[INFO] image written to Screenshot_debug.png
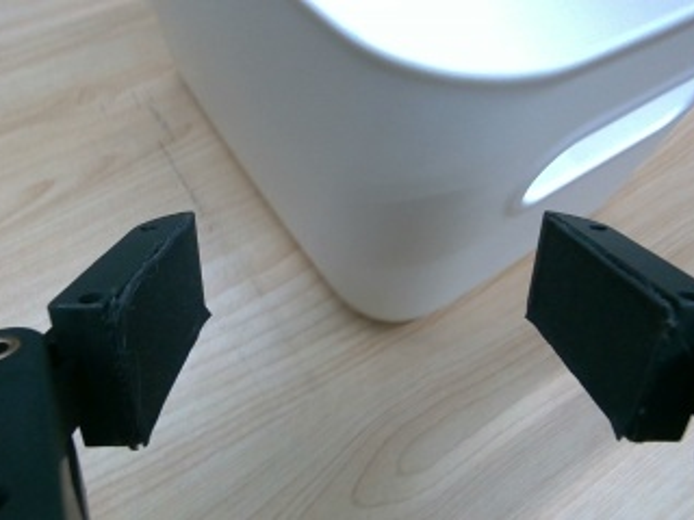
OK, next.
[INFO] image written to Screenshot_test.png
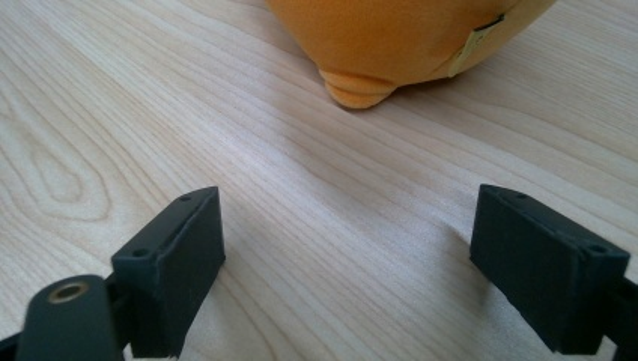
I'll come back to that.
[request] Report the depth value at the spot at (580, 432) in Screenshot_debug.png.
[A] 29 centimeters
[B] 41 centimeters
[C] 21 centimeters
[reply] [C] 21 centimeters
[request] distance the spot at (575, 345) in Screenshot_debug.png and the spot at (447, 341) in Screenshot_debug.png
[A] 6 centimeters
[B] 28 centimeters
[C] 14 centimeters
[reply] [C] 14 centimeters
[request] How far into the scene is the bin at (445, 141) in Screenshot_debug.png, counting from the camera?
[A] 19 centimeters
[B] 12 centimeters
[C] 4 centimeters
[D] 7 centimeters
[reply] [B] 12 centimeters
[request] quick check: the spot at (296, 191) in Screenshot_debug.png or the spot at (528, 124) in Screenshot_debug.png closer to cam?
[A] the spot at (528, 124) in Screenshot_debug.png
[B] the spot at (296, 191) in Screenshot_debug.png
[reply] [A] the spot at (528, 124) in Screenshot_debug.png
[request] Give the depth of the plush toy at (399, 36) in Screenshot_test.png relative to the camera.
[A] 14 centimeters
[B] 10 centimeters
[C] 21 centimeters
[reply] [B] 10 centimeters
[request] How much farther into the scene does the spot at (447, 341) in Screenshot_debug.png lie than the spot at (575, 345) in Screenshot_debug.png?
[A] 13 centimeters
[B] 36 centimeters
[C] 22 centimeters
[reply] [A] 13 centimeters
